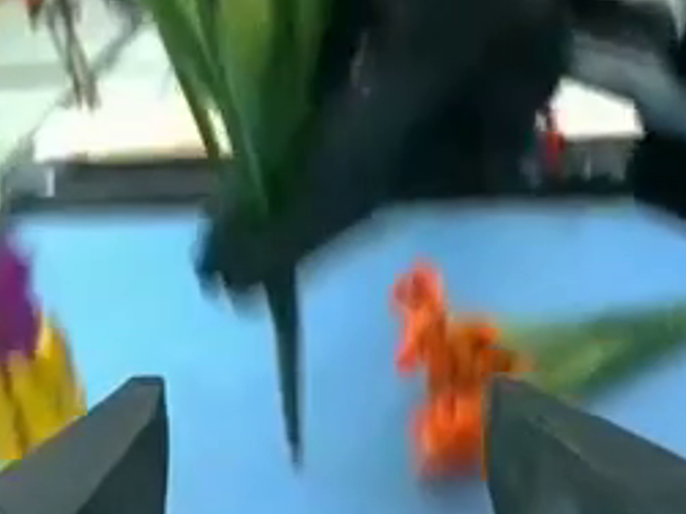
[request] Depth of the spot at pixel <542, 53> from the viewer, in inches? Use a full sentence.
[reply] Relative to the camera, the spot at pixel <542, 53> sits at a depth of 6.8 in.
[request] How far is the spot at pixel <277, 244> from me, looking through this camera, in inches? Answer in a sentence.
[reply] The distance from the camera to the spot at pixel <277, 244> comes out to 6.5 in.
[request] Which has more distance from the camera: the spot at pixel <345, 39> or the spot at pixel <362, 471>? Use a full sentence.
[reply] When the spot at pixel <362, 471> and the spot at pixel <345, 39> are compared by camera distance, the farther is the spot at pixel <362, 471>.
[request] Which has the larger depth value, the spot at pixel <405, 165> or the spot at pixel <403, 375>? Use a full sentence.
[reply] Seen from the camera, of the spot at pixel <405, 165> and the spot at pixel <403, 375> the further one is the spot at pixel <403, 375>.
